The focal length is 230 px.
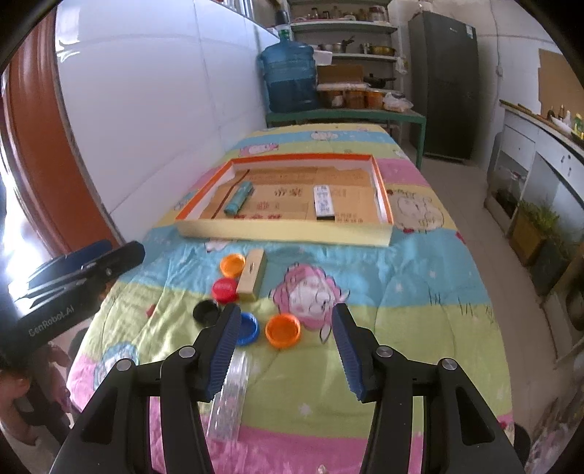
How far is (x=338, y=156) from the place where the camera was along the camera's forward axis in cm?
40.8

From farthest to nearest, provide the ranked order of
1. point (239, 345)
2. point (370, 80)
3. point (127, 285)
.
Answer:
point (370, 80)
point (127, 285)
point (239, 345)

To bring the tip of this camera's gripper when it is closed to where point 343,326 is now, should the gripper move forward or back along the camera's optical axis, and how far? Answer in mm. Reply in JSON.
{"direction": "back", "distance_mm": 36}

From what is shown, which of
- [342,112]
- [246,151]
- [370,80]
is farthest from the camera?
[370,80]

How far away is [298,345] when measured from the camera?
0.606 feet

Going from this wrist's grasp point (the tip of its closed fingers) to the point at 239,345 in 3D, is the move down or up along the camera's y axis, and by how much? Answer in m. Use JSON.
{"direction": "down", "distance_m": 0.050}

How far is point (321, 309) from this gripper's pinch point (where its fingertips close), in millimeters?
88

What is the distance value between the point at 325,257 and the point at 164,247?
0.790ft

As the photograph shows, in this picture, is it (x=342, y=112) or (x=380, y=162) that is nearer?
(x=380, y=162)

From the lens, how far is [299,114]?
0.957m

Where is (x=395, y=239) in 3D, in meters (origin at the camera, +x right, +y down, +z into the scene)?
(0.137, -0.013, 0.263)

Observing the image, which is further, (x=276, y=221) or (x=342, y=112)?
(x=342, y=112)

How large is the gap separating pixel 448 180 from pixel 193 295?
1.876m

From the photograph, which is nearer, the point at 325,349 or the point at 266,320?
the point at 325,349

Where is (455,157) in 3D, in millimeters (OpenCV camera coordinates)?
(1628, -896, 1607)

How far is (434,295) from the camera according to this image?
197 mm

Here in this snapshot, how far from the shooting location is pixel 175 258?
0.948 ft

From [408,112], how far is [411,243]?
1051 millimetres

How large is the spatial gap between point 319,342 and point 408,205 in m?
0.254

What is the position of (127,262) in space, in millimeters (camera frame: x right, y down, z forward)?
(-114, 9, 131)

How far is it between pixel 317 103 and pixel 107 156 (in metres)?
1.021

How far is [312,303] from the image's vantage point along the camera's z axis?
0.216 metres

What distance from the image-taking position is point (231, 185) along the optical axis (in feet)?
1.360

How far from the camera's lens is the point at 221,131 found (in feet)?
1.935

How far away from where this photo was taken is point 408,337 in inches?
6.77

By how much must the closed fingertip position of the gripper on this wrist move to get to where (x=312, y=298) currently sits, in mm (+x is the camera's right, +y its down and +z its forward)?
(24, 11, 90)

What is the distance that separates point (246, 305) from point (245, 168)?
34.0 cm
